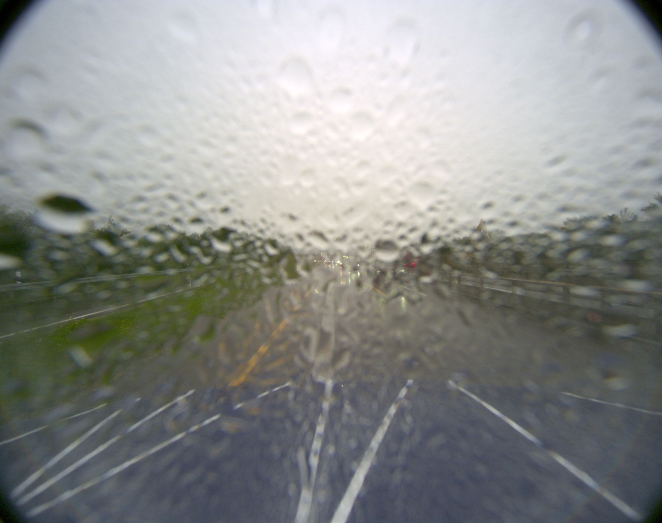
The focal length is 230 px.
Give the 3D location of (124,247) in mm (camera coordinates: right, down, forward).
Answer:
(-20177, -1595, 22554)

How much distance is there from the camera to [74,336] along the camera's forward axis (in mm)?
5528

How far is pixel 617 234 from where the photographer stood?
103 feet

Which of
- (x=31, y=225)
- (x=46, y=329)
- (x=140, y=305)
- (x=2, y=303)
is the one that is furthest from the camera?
(x=31, y=225)

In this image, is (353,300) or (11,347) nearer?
(11,347)

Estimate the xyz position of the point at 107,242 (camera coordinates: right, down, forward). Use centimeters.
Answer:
(-2057, -199, 2130)

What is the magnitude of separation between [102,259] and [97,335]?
20.9m

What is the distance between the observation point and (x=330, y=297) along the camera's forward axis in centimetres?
1023

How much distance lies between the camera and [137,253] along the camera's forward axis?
2437 centimetres

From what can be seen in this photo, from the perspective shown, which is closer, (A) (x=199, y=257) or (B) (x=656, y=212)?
(B) (x=656, y=212)

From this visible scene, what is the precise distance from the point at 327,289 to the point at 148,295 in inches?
385

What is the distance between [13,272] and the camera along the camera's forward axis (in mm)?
13627

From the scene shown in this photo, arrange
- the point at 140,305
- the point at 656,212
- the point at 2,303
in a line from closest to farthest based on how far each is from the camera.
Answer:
the point at 140,305 < the point at 2,303 < the point at 656,212

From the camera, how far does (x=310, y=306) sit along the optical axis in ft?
28.1

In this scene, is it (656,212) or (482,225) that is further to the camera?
(482,225)

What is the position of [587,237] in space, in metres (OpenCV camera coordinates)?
(39.37, -4.11, 35.90)

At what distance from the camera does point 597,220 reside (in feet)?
112

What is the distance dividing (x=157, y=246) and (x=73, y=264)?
13.2 m

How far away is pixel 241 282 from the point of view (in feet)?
60.9

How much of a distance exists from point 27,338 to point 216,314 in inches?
154

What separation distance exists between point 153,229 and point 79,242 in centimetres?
1791

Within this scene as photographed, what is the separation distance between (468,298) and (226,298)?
10.3 m

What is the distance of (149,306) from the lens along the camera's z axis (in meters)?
9.45
